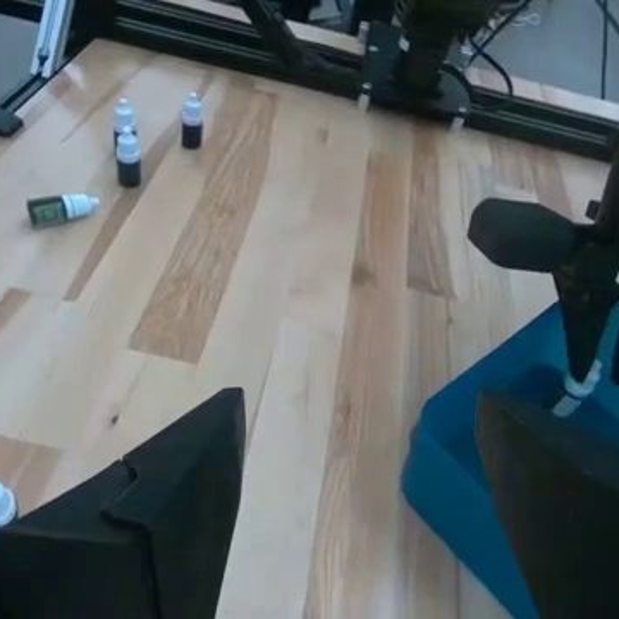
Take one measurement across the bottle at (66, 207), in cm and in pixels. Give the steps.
True size ≈ 4.9 cm
Edges: (30, 214), (99, 201)
Apparent size = √((99 - 30)² + (214 - 201)²) = 70 px
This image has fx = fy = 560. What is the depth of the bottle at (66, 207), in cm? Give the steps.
Distance = focal length × true size / apparent size = 560 × 4.9 / 70 = 39.2 cm
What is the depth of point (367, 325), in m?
0.398
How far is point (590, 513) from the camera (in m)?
0.070
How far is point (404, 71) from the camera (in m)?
0.608
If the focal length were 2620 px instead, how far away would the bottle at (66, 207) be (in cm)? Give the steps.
Distance = focal length × true size / apparent size = 2620 × 4.9 / 70 = 183.4 cm
